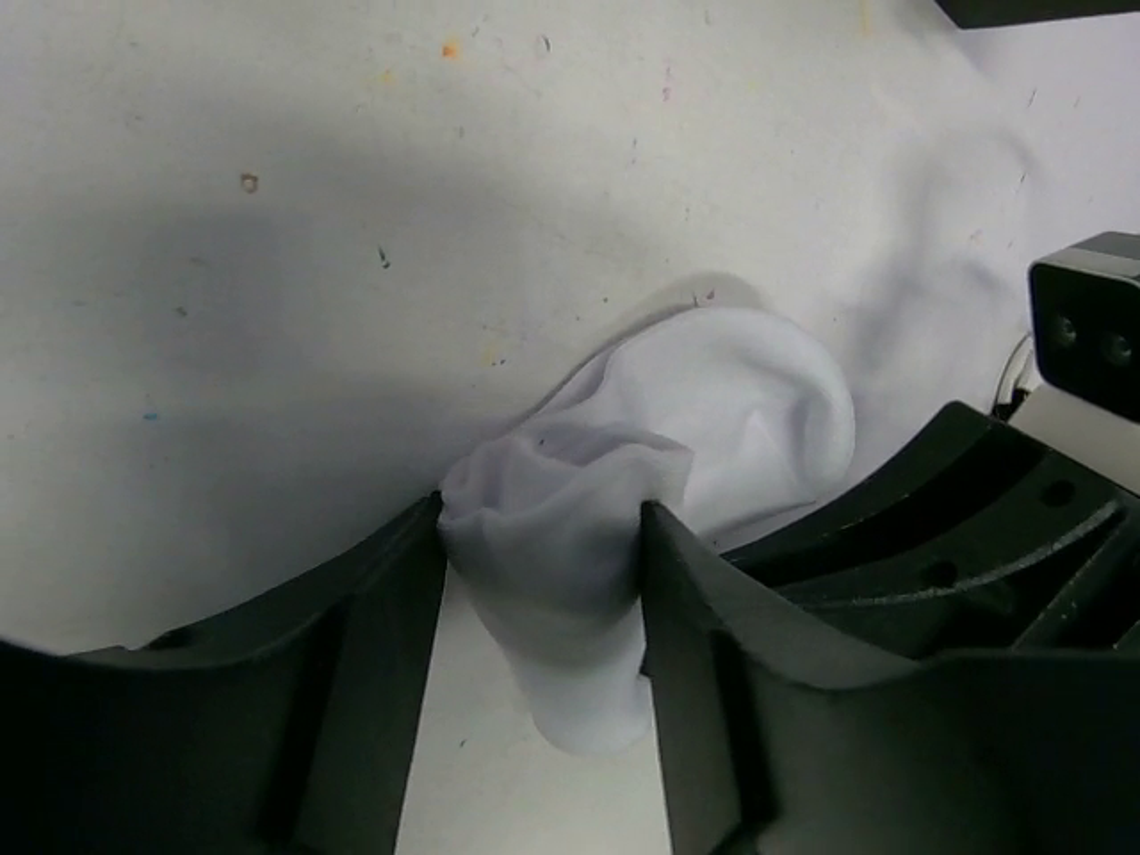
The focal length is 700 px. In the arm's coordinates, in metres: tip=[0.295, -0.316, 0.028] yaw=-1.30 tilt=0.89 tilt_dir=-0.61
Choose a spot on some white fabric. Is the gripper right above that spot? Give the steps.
White fabric: at (718, 417)
Where the gripper would land: (539, 514)
Offset right in the picture ~ 0.068 m
Offset up in the picture ~ 0.005 m
Picture right, in the arm's axes = (cos(yaw), sin(yaw)) = (cos(-1.30), sin(-1.30)) = (0.267, -0.964)
Picture up, in the arm's axes = (-sin(yaw), cos(yaw)) = (0.964, 0.267)
Move = offset right * picture right + offset up * picture up = 0.068 * (0.267, -0.964) + 0.005 * (0.964, 0.267) = (0.023, -0.064) m
Goal = tip + move = (0.295, -0.316) + (0.023, -0.064) = (0.318, -0.380) m
Length of the move = sqrt(0.023**2 + (-0.064)**2) = 0.068 m
Lined up (within 0.02 m)? 0.068 >= 0.02, so no
